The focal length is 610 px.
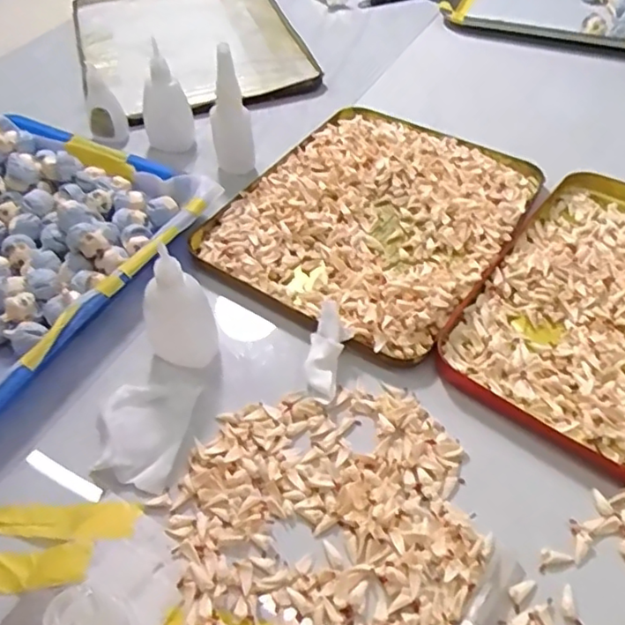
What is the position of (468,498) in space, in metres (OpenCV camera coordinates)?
(0.086, 0.102, 0.340)

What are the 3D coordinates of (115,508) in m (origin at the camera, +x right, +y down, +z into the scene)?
(-0.108, 0.107, 0.334)

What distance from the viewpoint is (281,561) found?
317 millimetres

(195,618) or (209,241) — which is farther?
(209,241)

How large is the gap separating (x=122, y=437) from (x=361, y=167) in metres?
0.299

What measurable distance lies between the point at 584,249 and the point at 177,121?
14.27 inches

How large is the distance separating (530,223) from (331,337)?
19.3 centimetres

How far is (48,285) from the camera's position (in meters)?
0.418

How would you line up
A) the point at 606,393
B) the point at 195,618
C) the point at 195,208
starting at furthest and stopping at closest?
the point at 195,208
the point at 606,393
the point at 195,618

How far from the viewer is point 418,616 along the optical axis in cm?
29.9

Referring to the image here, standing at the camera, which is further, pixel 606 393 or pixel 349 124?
pixel 349 124

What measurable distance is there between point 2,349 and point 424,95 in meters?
0.545

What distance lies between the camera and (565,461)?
35.2cm

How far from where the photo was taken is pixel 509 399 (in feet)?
1.228

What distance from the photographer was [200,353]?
1.308 feet

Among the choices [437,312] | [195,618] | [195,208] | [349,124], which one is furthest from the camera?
[349,124]

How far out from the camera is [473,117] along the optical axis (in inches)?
29.96

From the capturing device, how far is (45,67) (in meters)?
0.676

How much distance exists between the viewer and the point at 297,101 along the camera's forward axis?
2.002 feet

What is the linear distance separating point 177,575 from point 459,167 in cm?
37.2

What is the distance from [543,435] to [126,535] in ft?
0.794

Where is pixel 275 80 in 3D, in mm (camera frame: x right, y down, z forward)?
(-38, -238, 616)

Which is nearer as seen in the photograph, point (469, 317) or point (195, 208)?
point (469, 317)
